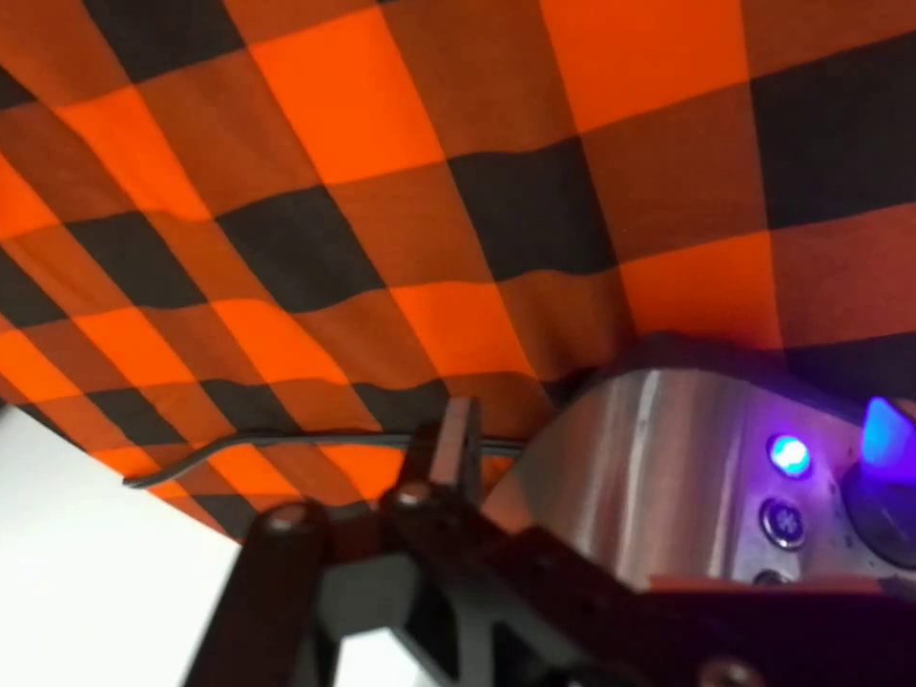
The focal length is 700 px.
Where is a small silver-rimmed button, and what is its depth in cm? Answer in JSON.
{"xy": [784, 523], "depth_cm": 15.2}
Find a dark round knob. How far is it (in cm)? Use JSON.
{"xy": [870, 525], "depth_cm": 15.3}
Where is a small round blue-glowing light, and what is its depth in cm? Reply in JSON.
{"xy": [790, 456], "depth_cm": 16.2}
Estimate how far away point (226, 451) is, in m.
0.317
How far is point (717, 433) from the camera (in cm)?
16.4
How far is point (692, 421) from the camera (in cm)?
16.7
